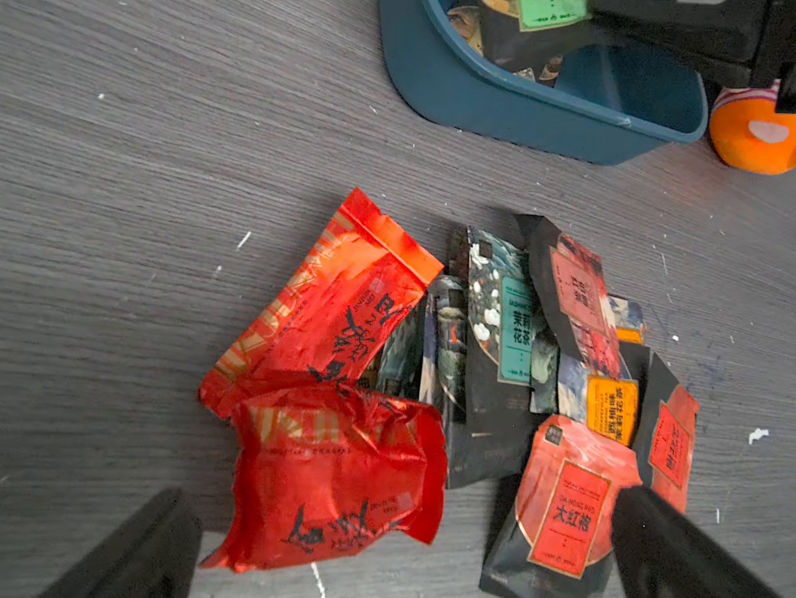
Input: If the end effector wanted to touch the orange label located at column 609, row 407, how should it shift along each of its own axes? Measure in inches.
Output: It's 4.8 in to the right, 3.7 in down and 5.1 in forward in the gripper's frame.
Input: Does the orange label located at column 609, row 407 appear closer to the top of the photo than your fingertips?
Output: Yes.
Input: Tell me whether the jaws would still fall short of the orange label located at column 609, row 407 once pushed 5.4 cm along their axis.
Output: yes
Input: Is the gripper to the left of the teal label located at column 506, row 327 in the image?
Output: yes
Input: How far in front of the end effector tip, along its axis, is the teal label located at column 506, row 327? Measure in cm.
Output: 12.0 cm or so.
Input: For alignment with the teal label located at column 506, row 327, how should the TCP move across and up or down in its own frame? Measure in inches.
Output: To center the teal label located at column 506, row 327 on the tool axis, the gripper moves 2.2 in to the right and 1.4 in down.
